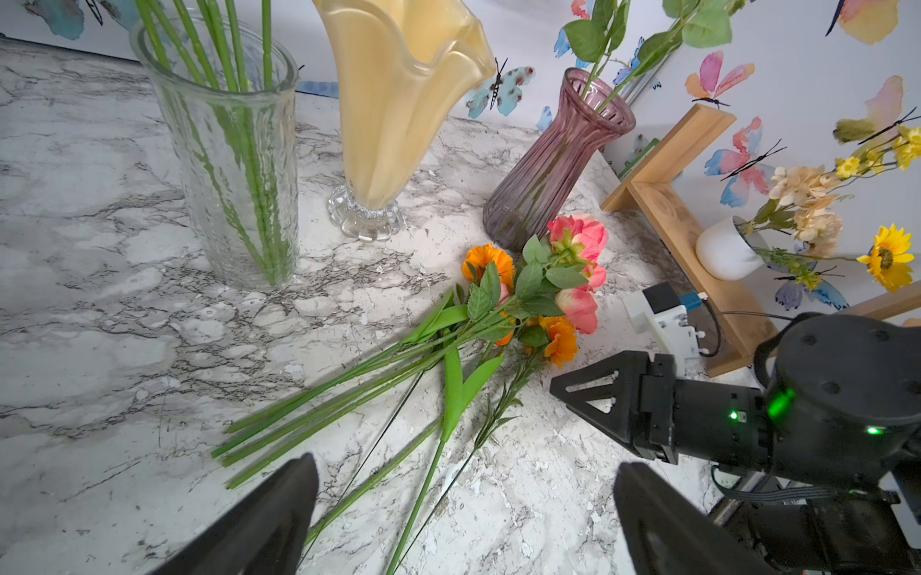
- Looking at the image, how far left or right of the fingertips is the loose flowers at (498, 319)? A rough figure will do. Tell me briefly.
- 4 cm to the right, approximately.
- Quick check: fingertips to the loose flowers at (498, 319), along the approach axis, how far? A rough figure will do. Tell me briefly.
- 26 cm ahead.
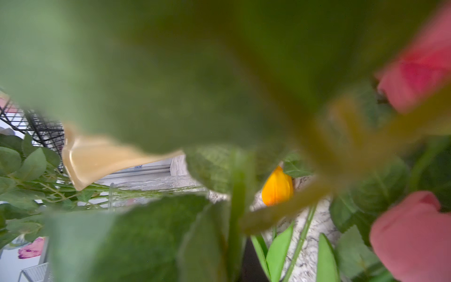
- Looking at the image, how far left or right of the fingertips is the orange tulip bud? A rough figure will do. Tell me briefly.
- 5 cm to the right, approximately.
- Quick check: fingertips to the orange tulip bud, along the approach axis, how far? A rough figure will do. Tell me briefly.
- 7 cm ahead.
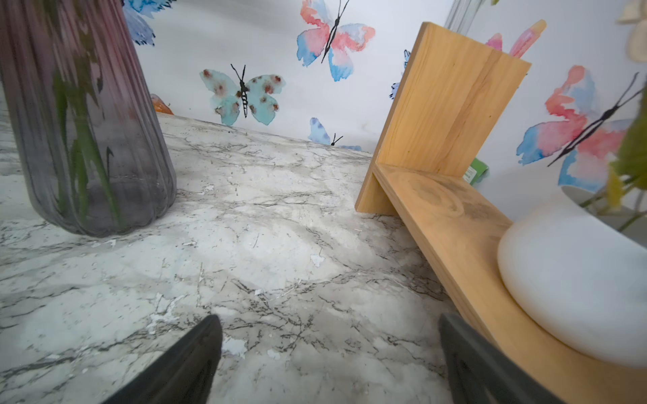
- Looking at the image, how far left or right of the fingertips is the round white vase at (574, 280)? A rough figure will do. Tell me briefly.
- 15 cm to the right, approximately.
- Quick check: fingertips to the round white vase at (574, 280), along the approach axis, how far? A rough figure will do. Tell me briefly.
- 4 cm ahead.
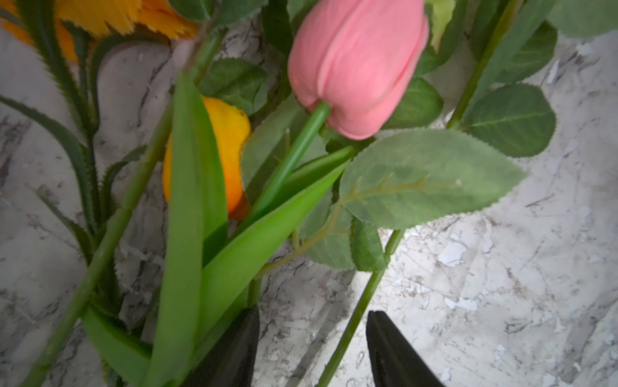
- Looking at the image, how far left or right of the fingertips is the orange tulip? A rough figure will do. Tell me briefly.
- 3 cm to the left, approximately.
